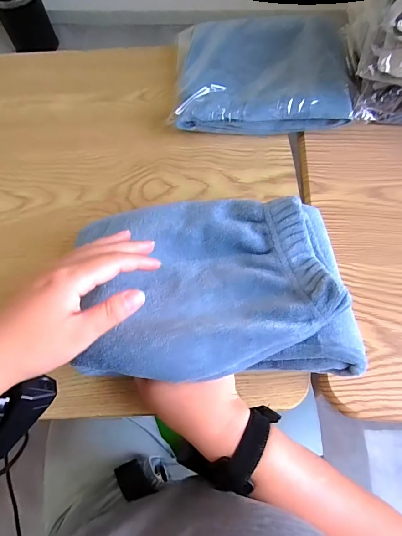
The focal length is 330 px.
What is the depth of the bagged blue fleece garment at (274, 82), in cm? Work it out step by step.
Edge pixels: (178, 78), (350, 78)
Actual size ≈ 26.0 cm
Size in pixels = 350 - 178 = 172 px
Depth = focal length × actual size / size in pixels = 330 × 26.0 / 172 = 49.9 cm
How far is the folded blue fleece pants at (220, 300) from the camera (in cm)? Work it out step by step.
Edge pixels: (73, 361), (365, 350)
Actual size ≈ 28.1 cm
Size in pixels = √((365 - 73)² + (361 - 350)²) = 292 px
Depth = focal length × actual size / size in pixels = 330 × 28.1 / 292 = 31.8 cm
